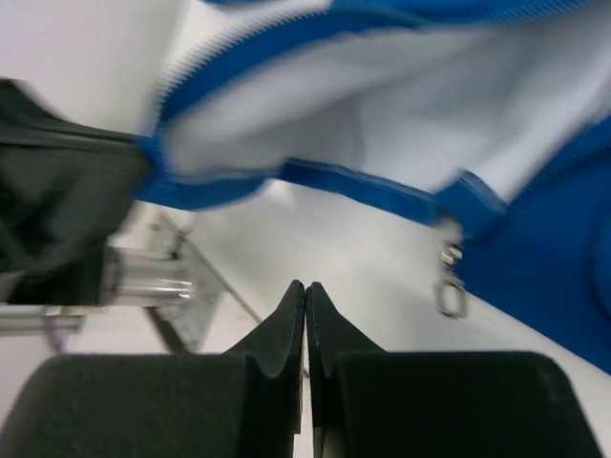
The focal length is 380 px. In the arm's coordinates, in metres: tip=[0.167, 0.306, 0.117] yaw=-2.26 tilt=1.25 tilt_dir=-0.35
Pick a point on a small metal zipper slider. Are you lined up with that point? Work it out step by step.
Small metal zipper slider: pixel (451, 285)
Spot straight below the gripper: (442, 304)
Gap right in the image ≈ 0.007 m
Gap up in the image ≈ 0.011 m
Image right, in the arm's axes = (cos(yaw), sin(yaw)) = (cos(-2.26), sin(-2.26)) = (-0.636, -0.772)
Image up, in the arm's axes = (-sin(yaw), cos(yaw)) = (0.772, -0.636)
Move = gap right · image right + gap up · image up = 0.007 · (-0.636, -0.772) + 0.011 · (0.772, -0.636) = (0.004, -0.012) m
Goal = tip + move = (0.167, 0.306) + (0.004, -0.012) = (0.171, 0.294) m
Distance to move = √(0.004² + (-0.012)²) = 0.013 m
Lined up (within 0.02 m)? 0.013 < 0.02, so yes
